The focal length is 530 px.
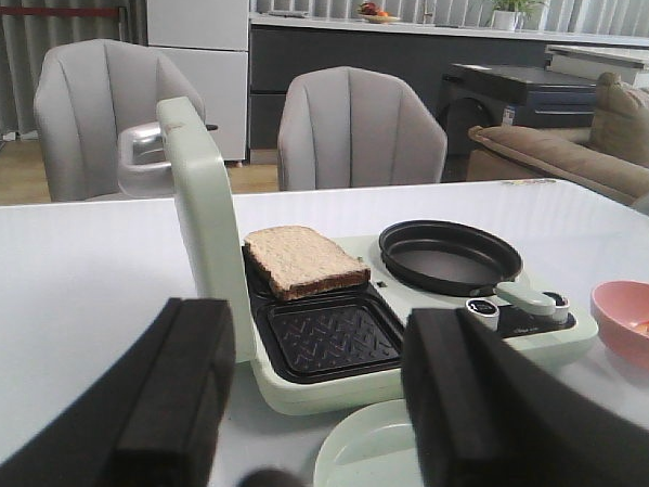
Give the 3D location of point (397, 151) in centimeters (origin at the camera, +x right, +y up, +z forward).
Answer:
(20.5, 26.0, 149.0)

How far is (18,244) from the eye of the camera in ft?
2.362

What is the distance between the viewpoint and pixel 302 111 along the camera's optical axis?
4.571 ft

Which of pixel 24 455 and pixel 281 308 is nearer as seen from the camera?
pixel 24 455

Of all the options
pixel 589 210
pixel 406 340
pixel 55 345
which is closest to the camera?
pixel 406 340

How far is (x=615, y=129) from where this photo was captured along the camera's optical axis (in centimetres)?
182.5

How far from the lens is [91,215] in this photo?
824 mm

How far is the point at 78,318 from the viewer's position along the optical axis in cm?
58.4

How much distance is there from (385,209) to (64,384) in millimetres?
594

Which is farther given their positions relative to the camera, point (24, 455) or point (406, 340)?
point (406, 340)

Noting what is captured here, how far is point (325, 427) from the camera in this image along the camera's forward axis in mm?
466

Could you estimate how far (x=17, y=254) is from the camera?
0.699 metres

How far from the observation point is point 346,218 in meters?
0.889

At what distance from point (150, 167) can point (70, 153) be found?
131.6cm

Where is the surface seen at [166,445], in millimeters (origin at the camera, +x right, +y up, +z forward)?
(-22, -28, 75)

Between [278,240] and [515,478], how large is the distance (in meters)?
0.552

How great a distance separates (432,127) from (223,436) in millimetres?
1159

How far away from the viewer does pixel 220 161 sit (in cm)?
34.6

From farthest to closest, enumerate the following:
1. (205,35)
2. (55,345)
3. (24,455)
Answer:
1. (205,35)
2. (55,345)
3. (24,455)

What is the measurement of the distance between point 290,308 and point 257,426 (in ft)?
0.380

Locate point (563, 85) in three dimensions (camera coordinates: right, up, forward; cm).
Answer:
(95.6, 63.2, 211.5)

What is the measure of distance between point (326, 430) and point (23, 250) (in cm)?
49.4

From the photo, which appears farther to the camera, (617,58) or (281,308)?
(617,58)
